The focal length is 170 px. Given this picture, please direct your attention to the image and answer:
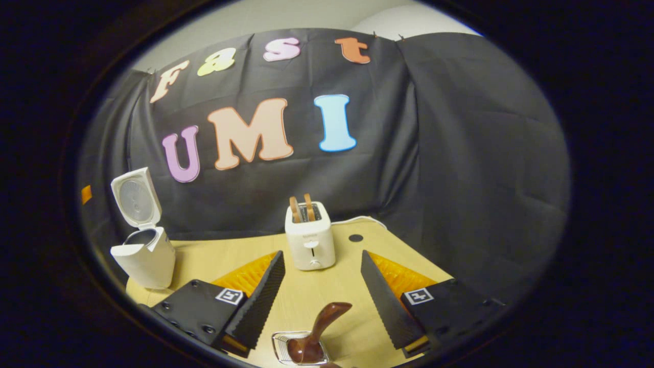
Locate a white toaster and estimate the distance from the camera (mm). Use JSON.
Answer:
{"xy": [310, 240], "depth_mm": 394}

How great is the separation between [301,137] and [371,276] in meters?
0.682

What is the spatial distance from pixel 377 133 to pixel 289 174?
467 millimetres

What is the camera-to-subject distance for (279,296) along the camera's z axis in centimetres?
32.4

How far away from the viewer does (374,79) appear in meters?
0.683

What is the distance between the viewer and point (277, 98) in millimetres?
619

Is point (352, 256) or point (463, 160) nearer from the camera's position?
point (352, 256)

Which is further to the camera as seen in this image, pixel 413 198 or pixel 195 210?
pixel 413 198

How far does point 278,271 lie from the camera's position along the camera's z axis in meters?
0.118

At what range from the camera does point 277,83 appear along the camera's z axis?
59.9 centimetres

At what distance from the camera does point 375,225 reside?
2.192 feet

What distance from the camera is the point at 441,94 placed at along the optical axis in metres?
0.555

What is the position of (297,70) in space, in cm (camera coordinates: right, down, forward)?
(-14.0, -65.1, 60.2)

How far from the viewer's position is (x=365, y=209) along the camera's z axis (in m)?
0.796

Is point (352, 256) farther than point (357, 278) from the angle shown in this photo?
Yes

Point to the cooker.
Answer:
(146,253)

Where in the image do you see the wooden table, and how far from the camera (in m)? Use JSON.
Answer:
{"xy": [230, 260], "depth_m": 0.466}

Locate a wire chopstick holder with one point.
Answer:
(282,349)

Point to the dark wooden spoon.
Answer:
(321,327)

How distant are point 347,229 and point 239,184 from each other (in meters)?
0.526

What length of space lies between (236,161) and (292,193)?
30.9 cm

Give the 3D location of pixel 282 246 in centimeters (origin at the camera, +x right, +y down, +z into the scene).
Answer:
(-16.2, 24.9, 56.6)
